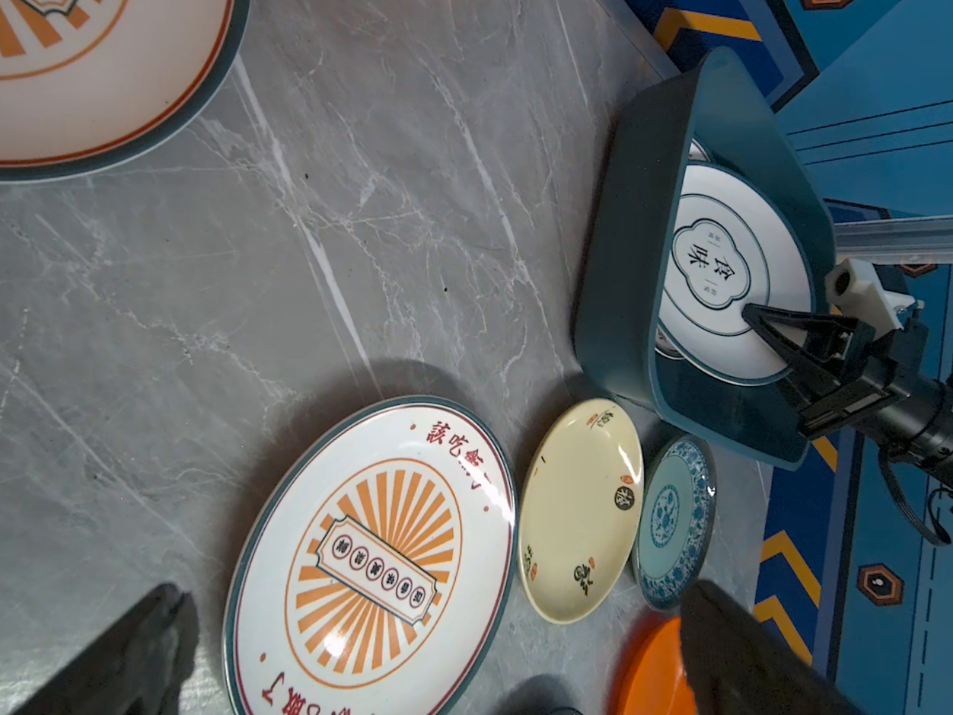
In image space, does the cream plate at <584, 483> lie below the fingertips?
no
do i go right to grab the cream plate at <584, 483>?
yes
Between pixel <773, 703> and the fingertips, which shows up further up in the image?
the fingertips
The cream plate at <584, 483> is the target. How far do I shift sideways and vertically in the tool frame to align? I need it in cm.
11.9 cm to the right, 19.6 cm down
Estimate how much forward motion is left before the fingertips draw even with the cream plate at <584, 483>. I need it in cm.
~24.0 cm
